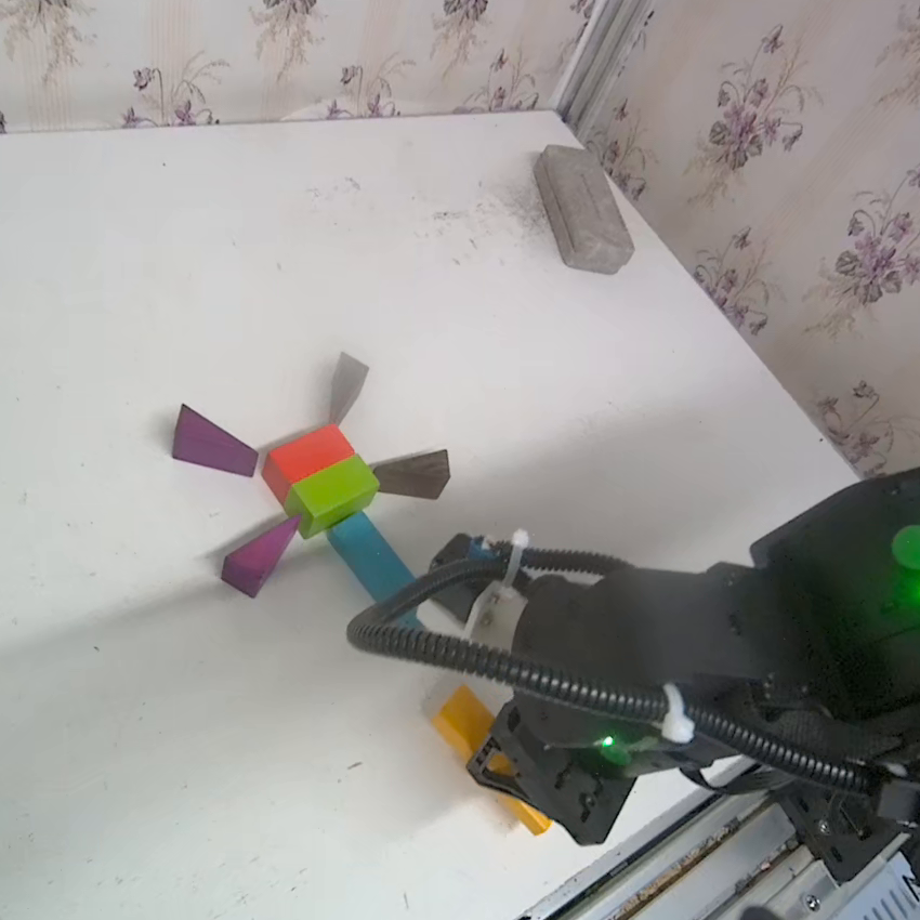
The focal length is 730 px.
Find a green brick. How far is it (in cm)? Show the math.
Pixel: (341, 486)
Edges: (291, 516), (373, 474)
Apparent span = √((373 - 291)² + (516 - 474)²) = 92 px
Real span ≈ 6.6 cm
Depth = focal length · real span / apparent span = 730 · 6.6 / 92 = 52.4 cm
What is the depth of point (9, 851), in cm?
37.9
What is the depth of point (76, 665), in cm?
43.3
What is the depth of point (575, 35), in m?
0.933
